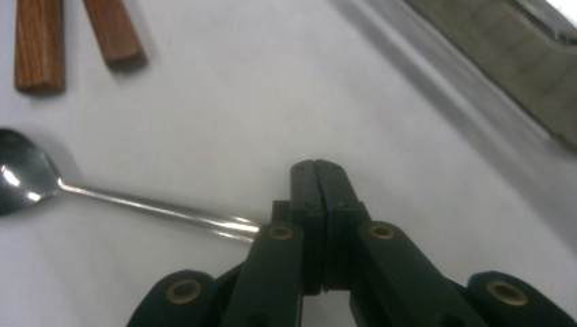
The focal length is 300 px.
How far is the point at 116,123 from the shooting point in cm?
12.6

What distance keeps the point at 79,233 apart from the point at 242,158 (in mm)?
71

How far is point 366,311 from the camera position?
6.6 cm

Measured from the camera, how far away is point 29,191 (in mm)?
121

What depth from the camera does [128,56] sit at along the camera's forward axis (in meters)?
0.122

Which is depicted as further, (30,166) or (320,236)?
(30,166)

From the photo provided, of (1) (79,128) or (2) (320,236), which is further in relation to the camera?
(1) (79,128)

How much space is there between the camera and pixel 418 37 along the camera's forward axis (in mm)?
125

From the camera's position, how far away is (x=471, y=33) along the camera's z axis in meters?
0.110

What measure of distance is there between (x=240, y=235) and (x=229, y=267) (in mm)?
12

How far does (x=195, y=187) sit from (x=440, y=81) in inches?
4.26

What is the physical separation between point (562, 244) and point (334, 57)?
0.359ft

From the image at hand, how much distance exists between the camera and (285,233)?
7.0cm

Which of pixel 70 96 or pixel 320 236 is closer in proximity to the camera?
pixel 320 236

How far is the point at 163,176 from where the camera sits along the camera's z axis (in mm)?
120

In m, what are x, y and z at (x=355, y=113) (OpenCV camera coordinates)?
(0.028, -0.020, 0.120)

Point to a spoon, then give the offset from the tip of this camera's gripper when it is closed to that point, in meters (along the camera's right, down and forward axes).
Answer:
(136, 205), offset (-0.069, 0.010, 0.005)

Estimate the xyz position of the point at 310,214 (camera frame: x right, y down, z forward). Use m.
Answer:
(0.006, 0.013, 0.074)
